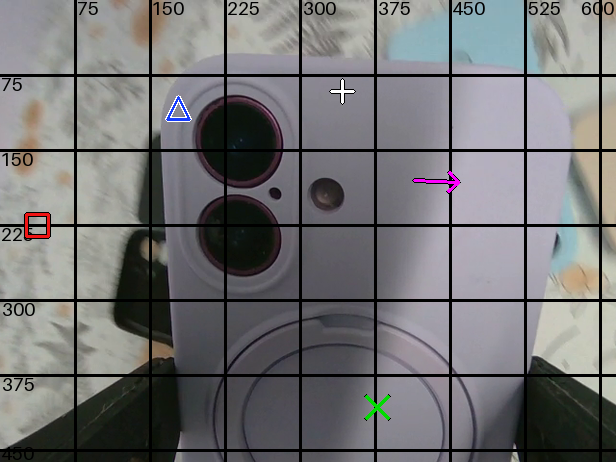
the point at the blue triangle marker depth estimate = 7.6 cm
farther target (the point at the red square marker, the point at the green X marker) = the point at the red square marker
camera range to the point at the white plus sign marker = 7.1 cm
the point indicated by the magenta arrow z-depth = 7.2 cm
